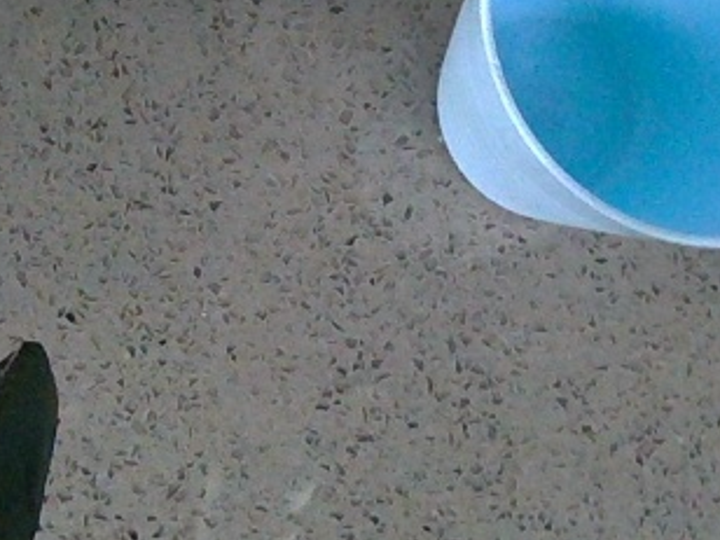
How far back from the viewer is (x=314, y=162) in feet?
0.744

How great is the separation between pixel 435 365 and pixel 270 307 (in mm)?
42

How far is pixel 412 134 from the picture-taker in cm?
23.1

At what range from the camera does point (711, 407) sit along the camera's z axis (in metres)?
0.237

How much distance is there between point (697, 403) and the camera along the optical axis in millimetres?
237

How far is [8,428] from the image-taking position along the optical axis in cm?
8.9

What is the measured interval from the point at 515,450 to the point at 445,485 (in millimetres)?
19

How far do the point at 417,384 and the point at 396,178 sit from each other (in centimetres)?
5.0

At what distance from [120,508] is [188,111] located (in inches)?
3.69

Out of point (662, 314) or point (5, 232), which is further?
point (662, 314)

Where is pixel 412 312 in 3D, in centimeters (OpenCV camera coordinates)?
(1.3, 1.0, 22.8)

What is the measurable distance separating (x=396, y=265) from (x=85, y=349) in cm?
7.6

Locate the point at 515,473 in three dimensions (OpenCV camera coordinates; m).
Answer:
(0.037, 0.048, 0.229)

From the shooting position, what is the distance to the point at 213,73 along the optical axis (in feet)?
0.736

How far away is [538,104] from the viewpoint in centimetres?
23.3

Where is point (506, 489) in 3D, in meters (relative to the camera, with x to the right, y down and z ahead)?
(0.035, 0.052, 0.229)

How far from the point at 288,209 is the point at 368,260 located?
0.90 inches

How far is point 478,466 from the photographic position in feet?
0.749

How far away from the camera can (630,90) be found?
23.4 cm
